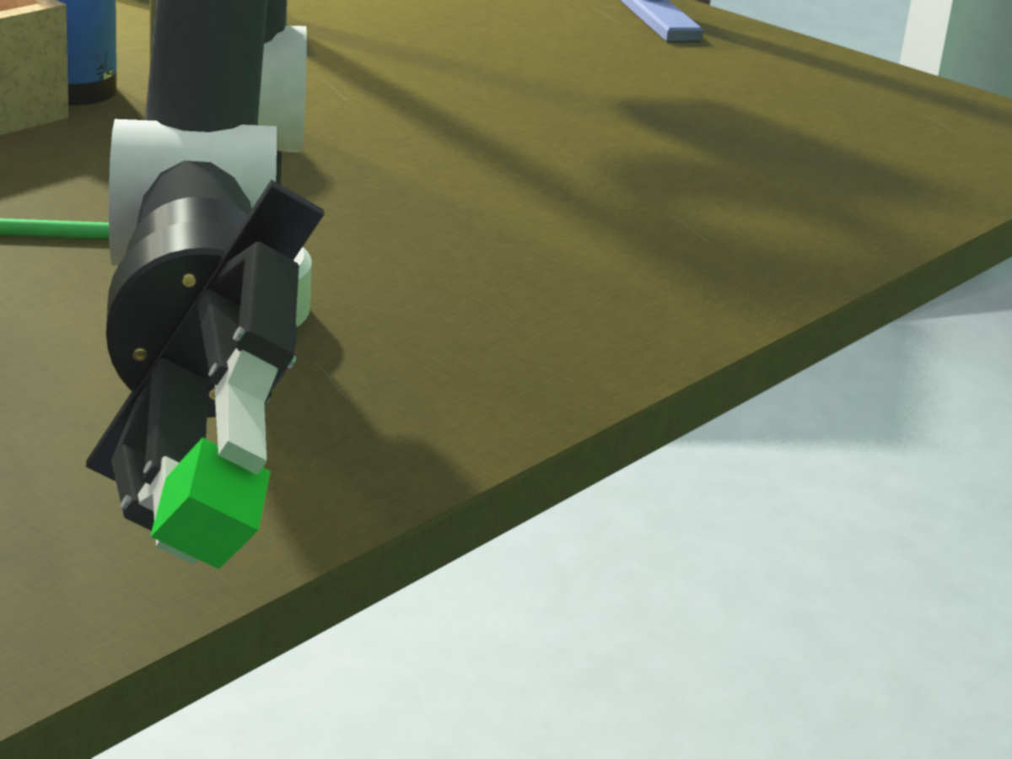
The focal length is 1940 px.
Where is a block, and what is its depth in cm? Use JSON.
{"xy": [210, 505], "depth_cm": 57.8}
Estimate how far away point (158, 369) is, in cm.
69.0
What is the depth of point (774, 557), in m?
2.447
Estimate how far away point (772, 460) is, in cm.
266.9
